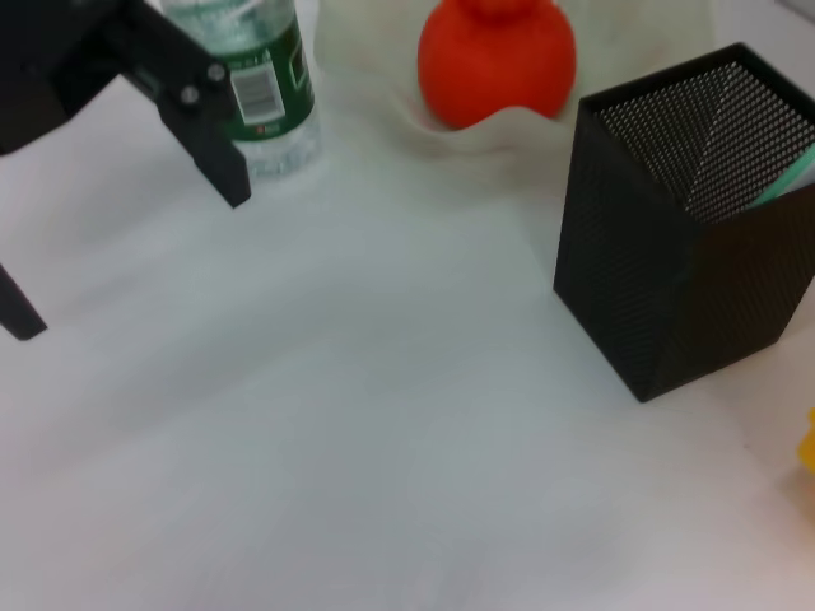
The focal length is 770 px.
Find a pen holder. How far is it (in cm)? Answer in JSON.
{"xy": [683, 279], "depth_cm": 25.8}
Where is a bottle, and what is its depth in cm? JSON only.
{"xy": [252, 35], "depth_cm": 35.1}
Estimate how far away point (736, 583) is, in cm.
27.9
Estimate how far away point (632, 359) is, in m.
0.315
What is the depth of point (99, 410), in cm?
34.1
